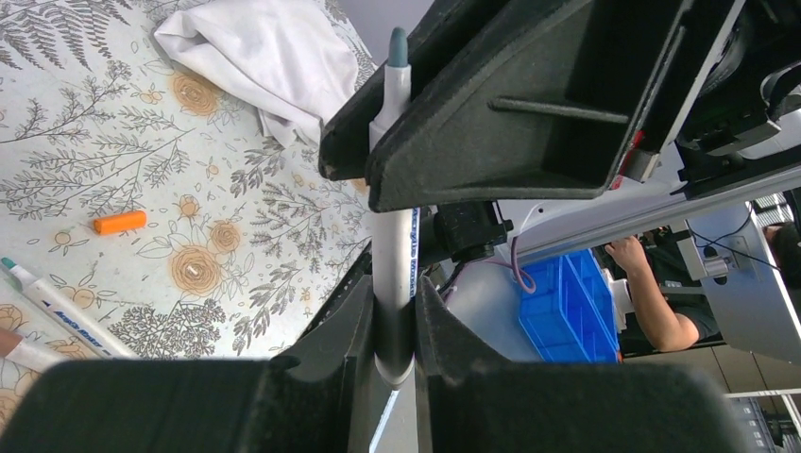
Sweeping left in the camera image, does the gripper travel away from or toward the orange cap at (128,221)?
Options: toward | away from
toward
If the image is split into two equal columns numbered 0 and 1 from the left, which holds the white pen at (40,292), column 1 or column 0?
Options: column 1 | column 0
column 0
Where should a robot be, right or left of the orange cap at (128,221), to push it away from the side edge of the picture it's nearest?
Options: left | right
left
